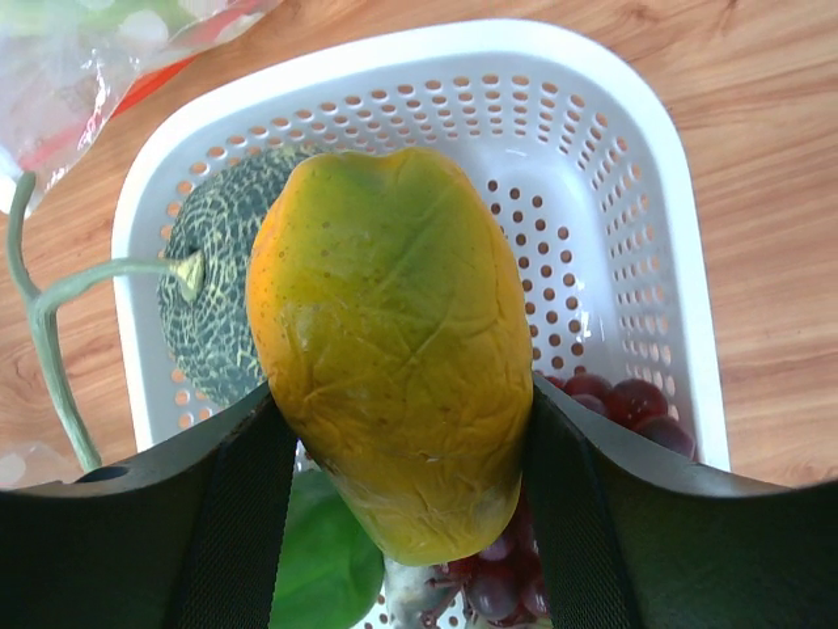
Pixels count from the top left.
### Would you mind estimating how wide the yellow fruit is in millimetres? Tell me briefly.
Somewhere near 55 mm.

### I need to know which is nearer the camera, the bumpy grey-green ball or the yellow fruit. Answer in a sentence.
The yellow fruit sits closer.

### Work out how far the white basket is from the camera's viewpoint. Measure in millimetres. Tell me briefly.
Somewhere near 227 mm.

